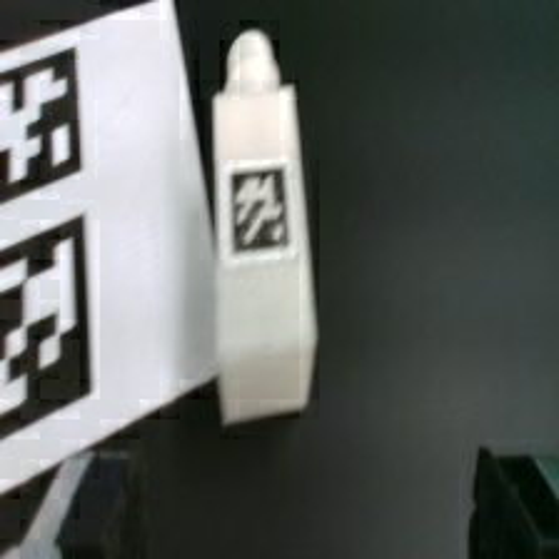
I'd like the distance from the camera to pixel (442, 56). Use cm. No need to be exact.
The camera is 20 centimetres from pixel (442, 56).
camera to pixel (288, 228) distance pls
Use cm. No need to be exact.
Roughly 13 centimetres from the viewpoint.
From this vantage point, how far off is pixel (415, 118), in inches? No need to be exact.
Roughly 7 inches.
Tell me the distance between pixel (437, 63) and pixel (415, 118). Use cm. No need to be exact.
Just about 3 centimetres.
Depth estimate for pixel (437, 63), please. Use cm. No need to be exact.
20 centimetres, roughly.
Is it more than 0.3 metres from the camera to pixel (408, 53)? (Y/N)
N.
